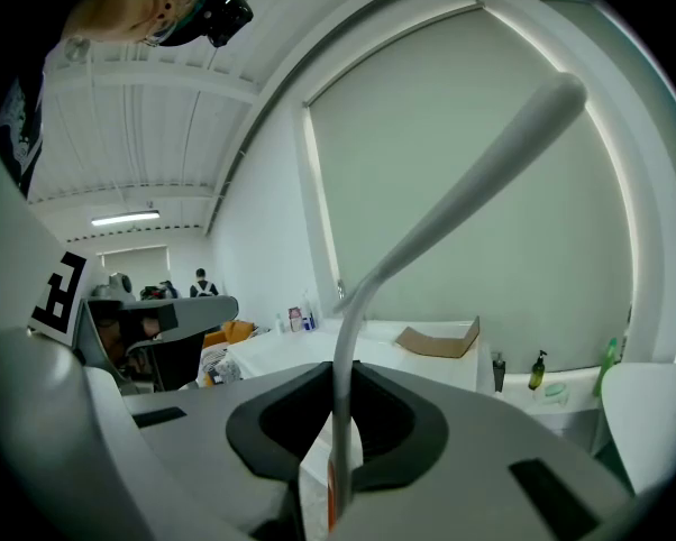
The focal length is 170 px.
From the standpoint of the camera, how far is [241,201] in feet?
6.055

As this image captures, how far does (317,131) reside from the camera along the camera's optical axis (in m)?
1.124

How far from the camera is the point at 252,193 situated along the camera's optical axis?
1.612 metres

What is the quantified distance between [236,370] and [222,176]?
2503mm

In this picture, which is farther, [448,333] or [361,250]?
[361,250]

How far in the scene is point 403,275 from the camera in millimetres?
819

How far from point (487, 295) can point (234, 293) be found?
2.946 m

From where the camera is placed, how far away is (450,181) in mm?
615

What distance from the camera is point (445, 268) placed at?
0.682m

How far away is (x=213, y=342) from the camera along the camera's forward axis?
7.098 ft

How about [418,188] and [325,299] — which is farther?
[325,299]

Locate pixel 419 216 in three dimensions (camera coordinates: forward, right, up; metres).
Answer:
(0.736, 0.384, 0.260)

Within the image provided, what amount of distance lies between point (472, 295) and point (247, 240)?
2.013 meters

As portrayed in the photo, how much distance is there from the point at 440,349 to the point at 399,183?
2.513 feet

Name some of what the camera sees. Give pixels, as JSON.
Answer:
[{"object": "squeegee blade", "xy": [454, 199]}]

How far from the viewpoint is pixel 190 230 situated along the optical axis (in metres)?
3.471

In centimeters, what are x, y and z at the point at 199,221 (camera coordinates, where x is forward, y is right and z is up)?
(343.7, -340.2, 120.5)
